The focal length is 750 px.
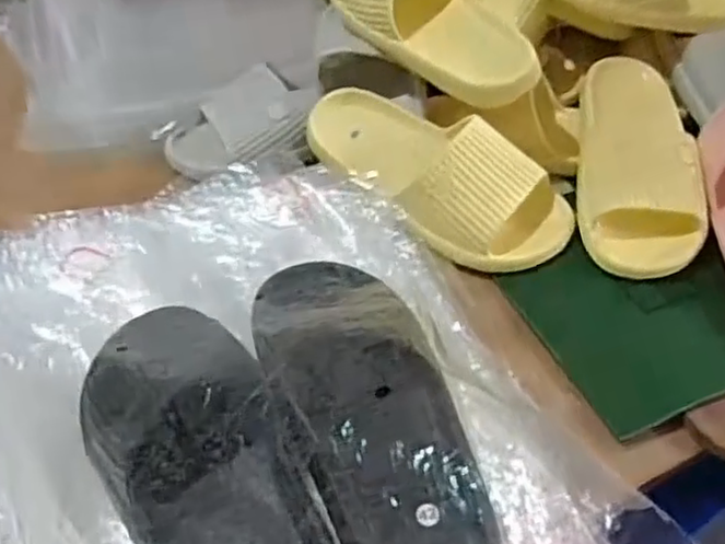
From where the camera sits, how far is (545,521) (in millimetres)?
445

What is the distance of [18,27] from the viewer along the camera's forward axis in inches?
38.12

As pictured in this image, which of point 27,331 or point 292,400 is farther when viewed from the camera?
point 27,331

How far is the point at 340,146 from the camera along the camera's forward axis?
680 mm

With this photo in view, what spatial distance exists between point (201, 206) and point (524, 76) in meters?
0.293

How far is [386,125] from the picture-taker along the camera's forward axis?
2.239 feet

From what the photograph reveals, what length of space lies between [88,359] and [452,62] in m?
0.388

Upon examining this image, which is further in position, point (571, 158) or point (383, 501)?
point (571, 158)

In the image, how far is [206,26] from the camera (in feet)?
4.608

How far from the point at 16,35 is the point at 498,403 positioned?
786 millimetres

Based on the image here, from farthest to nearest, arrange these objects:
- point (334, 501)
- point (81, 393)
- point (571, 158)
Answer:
point (571, 158) → point (81, 393) → point (334, 501)

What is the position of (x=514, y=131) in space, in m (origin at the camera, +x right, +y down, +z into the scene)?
(0.144, -0.132, 0.707)

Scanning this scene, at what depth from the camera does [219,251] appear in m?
0.602

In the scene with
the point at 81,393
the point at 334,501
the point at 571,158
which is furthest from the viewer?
the point at 571,158

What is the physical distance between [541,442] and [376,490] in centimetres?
12.6

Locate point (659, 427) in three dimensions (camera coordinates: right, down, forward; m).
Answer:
(0.210, 0.110, 0.521)

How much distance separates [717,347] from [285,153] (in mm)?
398

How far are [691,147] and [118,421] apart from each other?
512 mm

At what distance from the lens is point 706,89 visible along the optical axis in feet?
2.423

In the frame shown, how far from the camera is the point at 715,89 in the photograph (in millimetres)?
732

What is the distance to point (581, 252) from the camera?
62.6 centimetres

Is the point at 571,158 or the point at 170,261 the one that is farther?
the point at 571,158

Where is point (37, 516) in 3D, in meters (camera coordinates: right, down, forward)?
(-0.193, 0.145, 0.457)
